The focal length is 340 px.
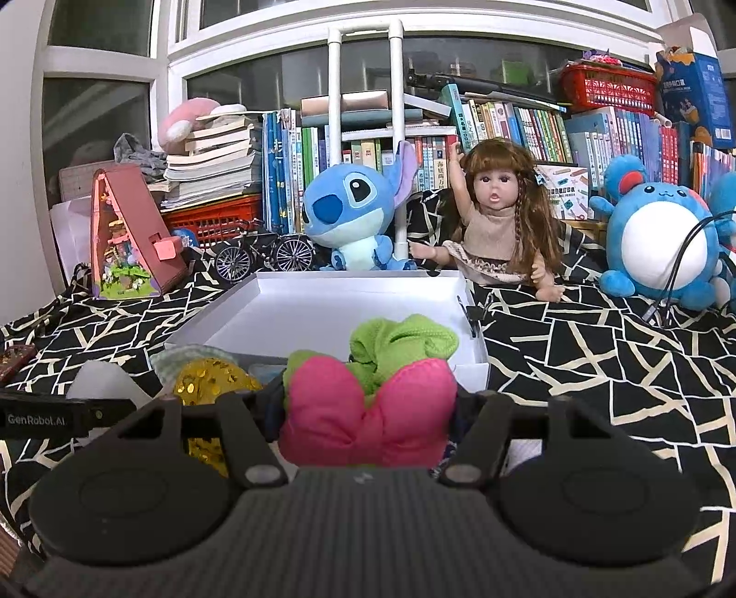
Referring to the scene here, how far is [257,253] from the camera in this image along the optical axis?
0.593 m

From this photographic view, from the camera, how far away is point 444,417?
0.373ft

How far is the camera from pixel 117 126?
630 mm

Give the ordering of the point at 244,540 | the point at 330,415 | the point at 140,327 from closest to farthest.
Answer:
1. the point at 244,540
2. the point at 330,415
3. the point at 140,327

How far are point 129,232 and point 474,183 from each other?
57.2 centimetres

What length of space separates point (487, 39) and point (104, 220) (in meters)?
0.936

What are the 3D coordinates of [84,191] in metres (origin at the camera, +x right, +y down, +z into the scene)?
(-0.626, -0.230, 0.551)

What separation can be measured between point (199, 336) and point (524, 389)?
1.124ft

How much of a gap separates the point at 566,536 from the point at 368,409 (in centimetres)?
8.9

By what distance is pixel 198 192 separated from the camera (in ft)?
1.907

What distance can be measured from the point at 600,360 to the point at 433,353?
258 millimetres

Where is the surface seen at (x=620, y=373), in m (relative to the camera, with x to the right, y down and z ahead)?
(0.253, 0.078, 0.262)

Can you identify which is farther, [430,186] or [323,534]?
[430,186]

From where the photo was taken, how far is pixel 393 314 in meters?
0.411

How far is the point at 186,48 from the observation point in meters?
0.681

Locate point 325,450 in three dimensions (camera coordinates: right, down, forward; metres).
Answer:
(-0.014, 0.054, 0.111)

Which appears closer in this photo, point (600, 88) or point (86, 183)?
point (600, 88)

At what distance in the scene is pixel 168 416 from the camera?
78 millimetres

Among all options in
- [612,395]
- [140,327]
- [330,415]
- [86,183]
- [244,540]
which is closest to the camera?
[244,540]

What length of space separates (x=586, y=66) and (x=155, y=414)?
2.613ft

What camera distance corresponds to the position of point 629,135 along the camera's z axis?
0.474m

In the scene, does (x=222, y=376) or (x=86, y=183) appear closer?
(x=222, y=376)

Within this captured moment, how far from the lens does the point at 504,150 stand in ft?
1.396
